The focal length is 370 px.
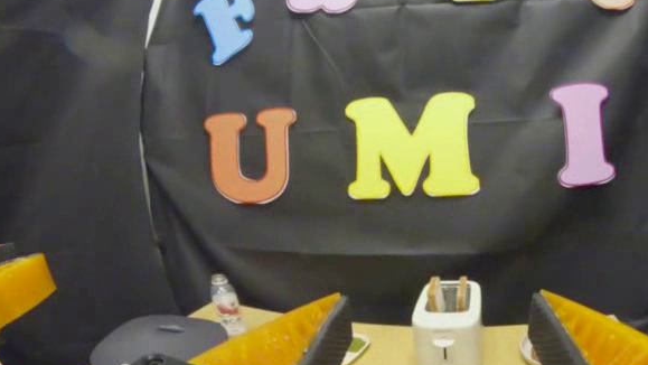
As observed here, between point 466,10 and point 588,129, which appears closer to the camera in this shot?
point 588,129

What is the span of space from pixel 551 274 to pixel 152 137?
1.323m

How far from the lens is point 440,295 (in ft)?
2.214

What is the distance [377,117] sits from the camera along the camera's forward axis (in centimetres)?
98.7

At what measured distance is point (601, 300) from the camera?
742mm

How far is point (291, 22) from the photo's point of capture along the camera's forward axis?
1.066m

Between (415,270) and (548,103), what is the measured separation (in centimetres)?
64.0

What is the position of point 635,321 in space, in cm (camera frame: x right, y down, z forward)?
(86.9, 51.6, 69.3)

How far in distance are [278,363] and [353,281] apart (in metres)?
0.944

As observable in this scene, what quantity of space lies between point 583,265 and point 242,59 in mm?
1255

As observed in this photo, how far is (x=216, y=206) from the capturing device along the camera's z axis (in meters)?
1.145

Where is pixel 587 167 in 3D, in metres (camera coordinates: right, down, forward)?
(0.675, -0.037, 0.753)

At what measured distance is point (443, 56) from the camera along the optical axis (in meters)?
0.915

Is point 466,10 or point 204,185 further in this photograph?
point 204,185

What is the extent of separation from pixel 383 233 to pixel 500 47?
27.00 inches

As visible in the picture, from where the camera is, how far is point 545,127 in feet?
2.628

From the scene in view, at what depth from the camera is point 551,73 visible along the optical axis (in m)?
0.796

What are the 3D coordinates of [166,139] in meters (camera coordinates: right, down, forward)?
(-0.555, -0.150, 1.141)

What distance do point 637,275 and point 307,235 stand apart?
0.979 metres

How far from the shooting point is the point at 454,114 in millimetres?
907
